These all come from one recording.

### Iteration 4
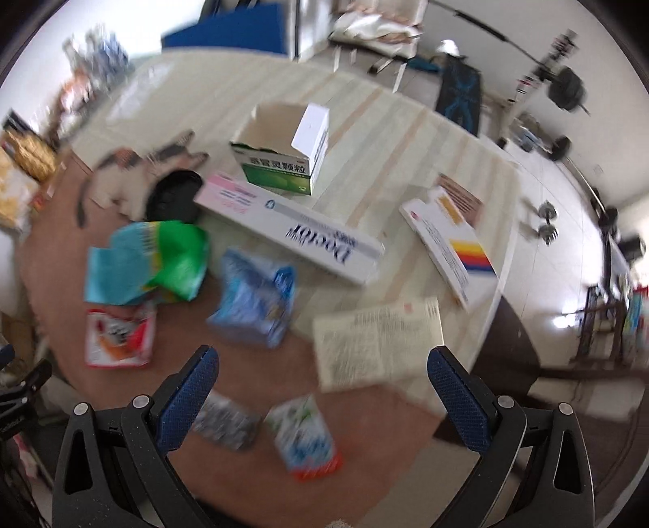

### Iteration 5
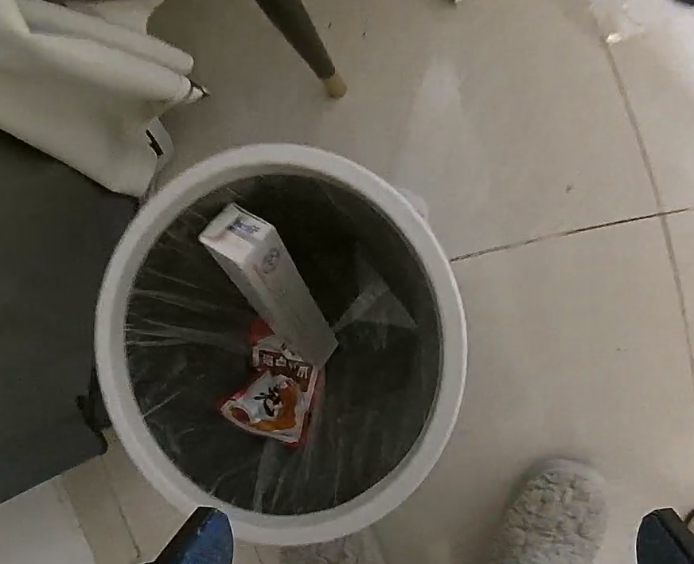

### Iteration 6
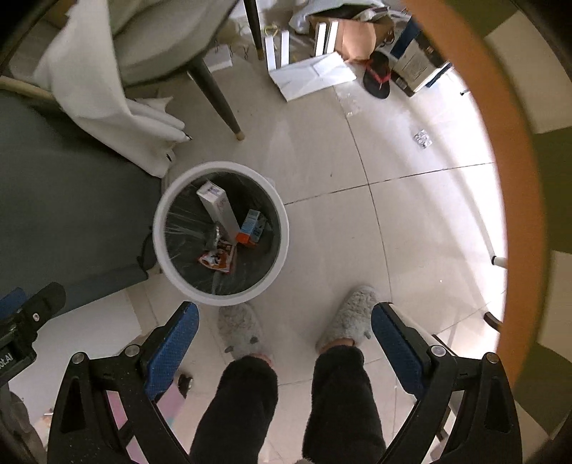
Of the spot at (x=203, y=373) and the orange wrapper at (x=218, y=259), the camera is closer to the orange wrapper at (x=218, y=259).
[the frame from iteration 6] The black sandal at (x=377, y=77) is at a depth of 52.9 cm.
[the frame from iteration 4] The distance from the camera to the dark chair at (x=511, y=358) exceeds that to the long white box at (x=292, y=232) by 27.9 cm.
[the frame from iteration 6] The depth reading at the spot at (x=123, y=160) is 42.1 cm.
